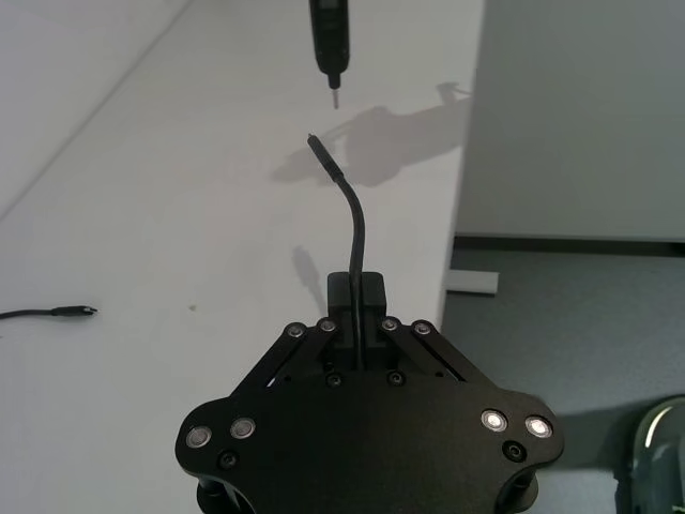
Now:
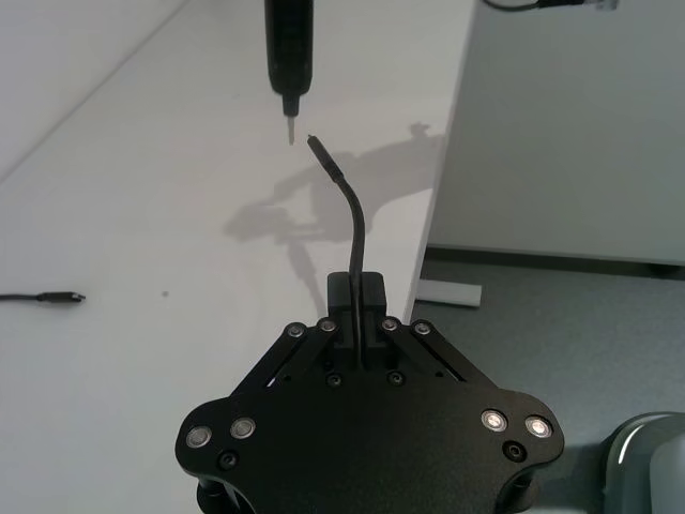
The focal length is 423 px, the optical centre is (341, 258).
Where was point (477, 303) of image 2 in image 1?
[494, 290]
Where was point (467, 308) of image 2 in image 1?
[485, 296]
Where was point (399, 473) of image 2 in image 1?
on the gripper
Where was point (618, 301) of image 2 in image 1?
[638, 282]
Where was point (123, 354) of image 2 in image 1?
[139, 368]
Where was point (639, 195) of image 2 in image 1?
[658, 172]
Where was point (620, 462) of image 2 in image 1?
[647, 443]
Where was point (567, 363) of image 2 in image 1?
[588, 347]
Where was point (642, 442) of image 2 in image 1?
[671, 424]
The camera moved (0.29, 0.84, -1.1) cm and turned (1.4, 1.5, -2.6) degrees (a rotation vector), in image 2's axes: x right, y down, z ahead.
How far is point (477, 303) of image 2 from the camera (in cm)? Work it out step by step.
Match in image 1: (494, 290)
Lens distortion: small
Without the rotation = (494, 290) rotated by (-1.4, -1.5, 2.6) degrees = (480, 307)
Parallax in y = 307 - 303 = 4 px, too small to triangulate
Depth by eye ≈ 132.0 cm
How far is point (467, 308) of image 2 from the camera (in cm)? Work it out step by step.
Match in image 1: (485, 296)
Lens distortion: small
Without the rotation = (485, 296) rotated by (-1.4, -1.5, 2.6) degrees = (471, 312)
Parallax in x = 471 - 467 = 4 px, too small to triangulate
Depth by eye ≈ 131.9 cm
